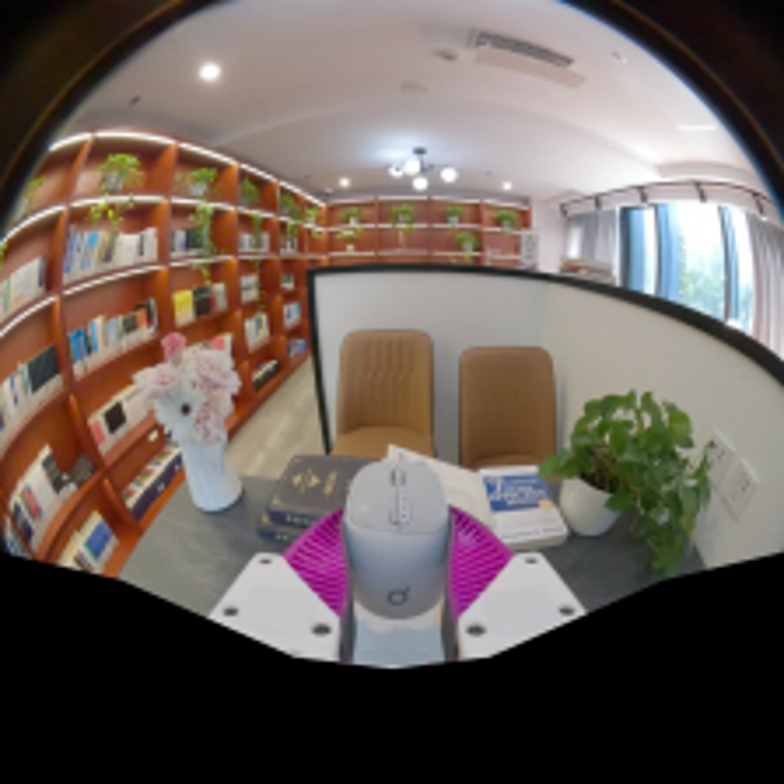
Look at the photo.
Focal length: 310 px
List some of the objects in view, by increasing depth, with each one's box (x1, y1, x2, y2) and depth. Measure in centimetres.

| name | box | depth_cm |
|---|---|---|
| pink flower | [161, 332, 186, 364] | 38.6 |
| white flower vase | [560, 480, 620, 536] | 43.4 |
| blue and white book | [480, 466, 570, 550] | 51.9 |
| open book | [385, 444, 567, 550] | 52.2 |
| white flower vase | [182, 441, 242, 511] | 52.2 |
| black book | [266, 455, 371, 528] | 53.0 |
| brown leather chair | [458, 346, 556, 469] | 110.6 |
| brown leather chair | [332, 329, 434, 458] | 134.7 |
| green potted plant | [175, 168, 217, 200] | 141.3 |
| green potted plant | [242, 175, 259, 206] | 207.9 |
| ceiling light fixture | [388, 147, 458, 189] | 209.3 |
| grey curtain | [567, 210, 620, 273] | 302.1 |
| green potted plant | [494, 210, 522, 231] | 393.4 |
| green potted plant | [444, 206, 466, 224] | 406.8 |
| green potted plant | [392, 203, 416, 248] | 412.8 |
| green potted plant | [452, 231, 480, 262] | 419.4 |
| green potted plant | [340, 206, 360, 224] | 420.8 |

